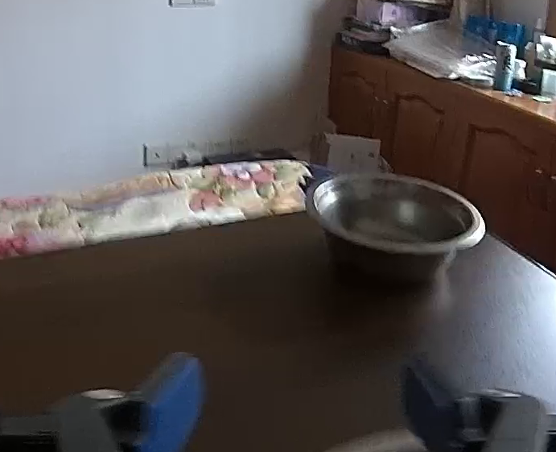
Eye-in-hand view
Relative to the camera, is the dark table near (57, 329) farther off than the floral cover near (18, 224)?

no

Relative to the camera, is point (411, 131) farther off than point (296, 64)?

no

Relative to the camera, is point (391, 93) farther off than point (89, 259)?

yes

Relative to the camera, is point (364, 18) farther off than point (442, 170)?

yes

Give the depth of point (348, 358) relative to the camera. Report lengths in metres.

approximately 0.33 meters

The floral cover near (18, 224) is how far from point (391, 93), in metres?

approximately 1.28 meters

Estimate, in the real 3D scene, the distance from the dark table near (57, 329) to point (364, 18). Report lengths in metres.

approximately 1.98 meters

